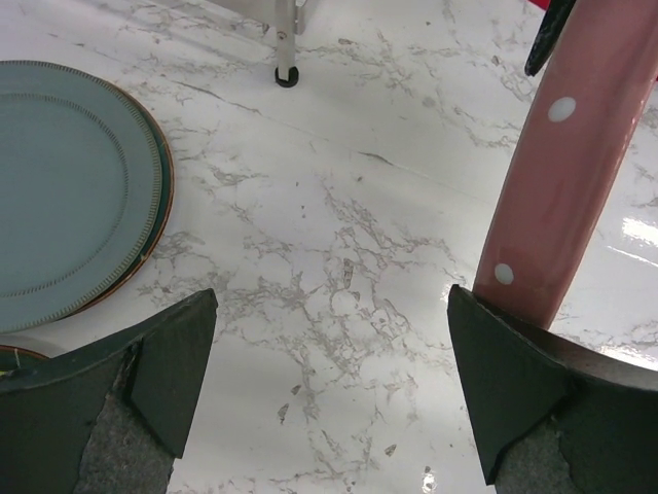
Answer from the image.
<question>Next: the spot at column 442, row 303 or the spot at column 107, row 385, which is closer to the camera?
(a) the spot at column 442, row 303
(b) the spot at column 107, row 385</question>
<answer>(b)</answer>
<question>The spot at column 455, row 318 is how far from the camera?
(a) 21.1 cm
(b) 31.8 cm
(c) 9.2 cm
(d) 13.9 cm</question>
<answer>(d)</answer>
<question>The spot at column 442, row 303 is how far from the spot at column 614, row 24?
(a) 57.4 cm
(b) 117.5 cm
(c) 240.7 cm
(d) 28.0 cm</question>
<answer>(d)</answer>
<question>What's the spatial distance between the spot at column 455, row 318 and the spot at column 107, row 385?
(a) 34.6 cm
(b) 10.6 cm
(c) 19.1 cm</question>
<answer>(b)</answer>
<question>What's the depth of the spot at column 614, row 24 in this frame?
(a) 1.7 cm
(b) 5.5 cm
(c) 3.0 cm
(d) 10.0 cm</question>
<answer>(d)</answer>
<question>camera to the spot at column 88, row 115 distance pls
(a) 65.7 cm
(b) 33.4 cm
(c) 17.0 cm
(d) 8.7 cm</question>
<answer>(b)</answer>
